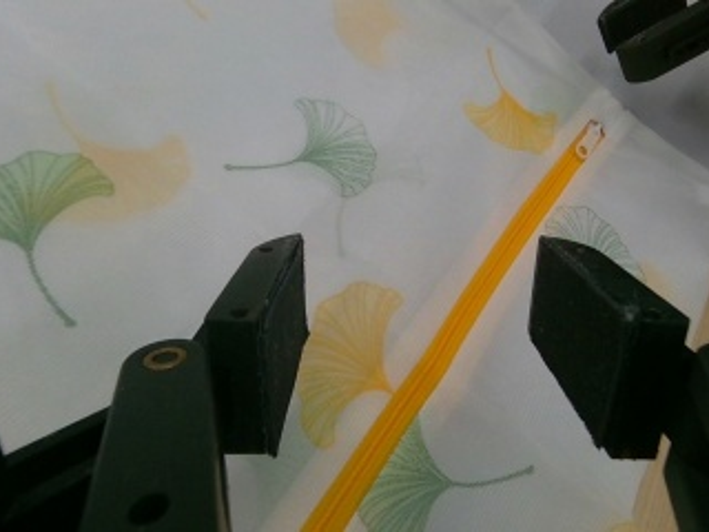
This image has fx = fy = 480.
The camera sees the zip at (479,300) at a depth of 192 millimetres.
Of the pair pixel (625,333) and pixel (379,473), the one farther out is pixel (379,473).
The distance between the lens and pixel (185,89) is 194 millimetres.
